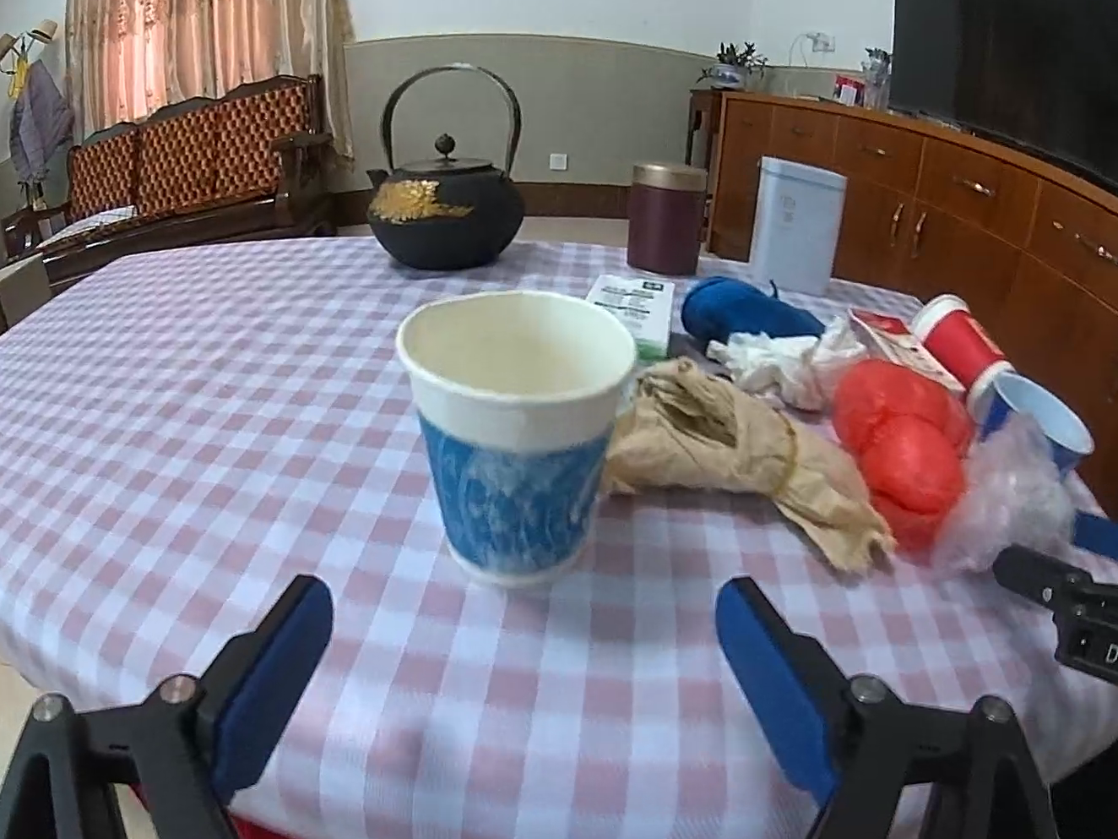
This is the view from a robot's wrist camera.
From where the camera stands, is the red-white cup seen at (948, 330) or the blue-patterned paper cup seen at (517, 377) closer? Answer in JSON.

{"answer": "blue-patterned paper cup"}

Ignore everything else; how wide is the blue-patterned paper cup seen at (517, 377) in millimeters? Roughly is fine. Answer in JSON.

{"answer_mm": 54}

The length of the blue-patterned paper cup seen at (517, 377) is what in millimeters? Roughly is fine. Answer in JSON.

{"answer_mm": 93}

